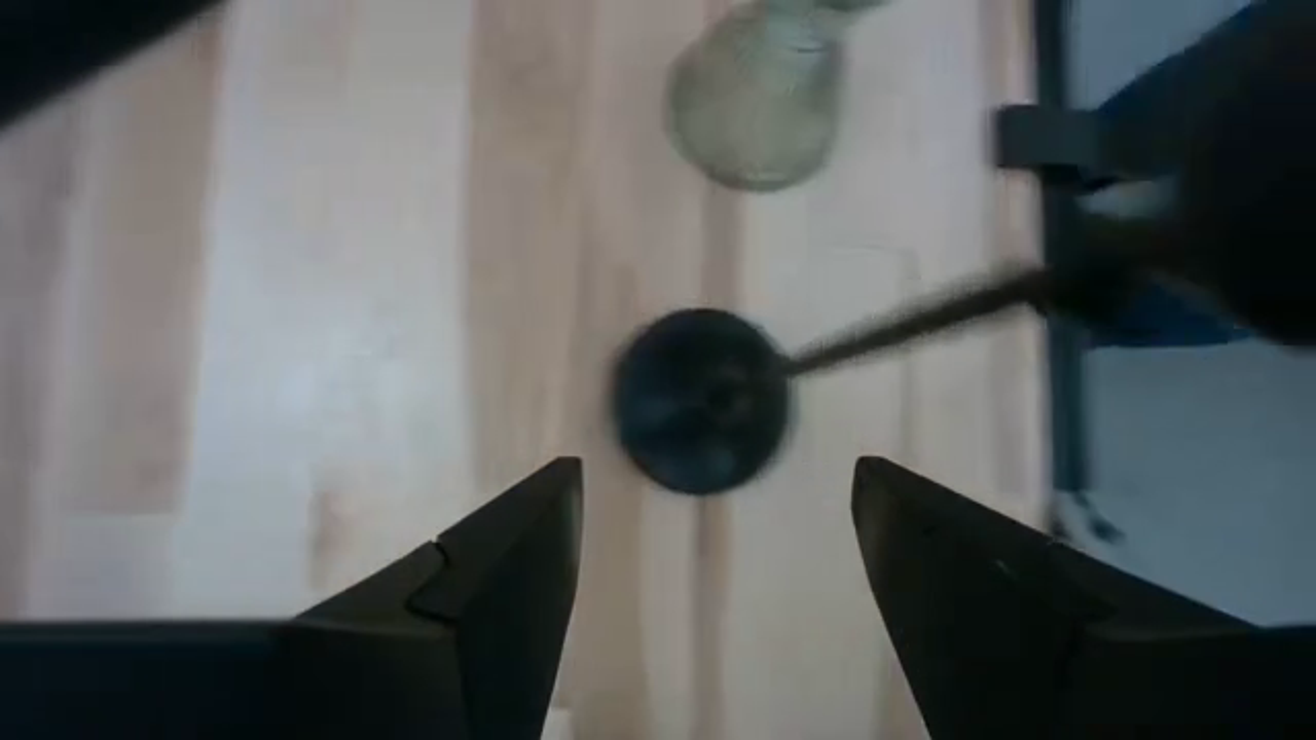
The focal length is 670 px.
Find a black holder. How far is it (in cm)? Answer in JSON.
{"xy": [702, 401], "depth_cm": 25.3}
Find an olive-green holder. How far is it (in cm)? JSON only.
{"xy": [759, 107], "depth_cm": 24.5}
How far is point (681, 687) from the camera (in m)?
0.250
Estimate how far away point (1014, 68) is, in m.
0.300
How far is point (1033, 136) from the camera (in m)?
0.292
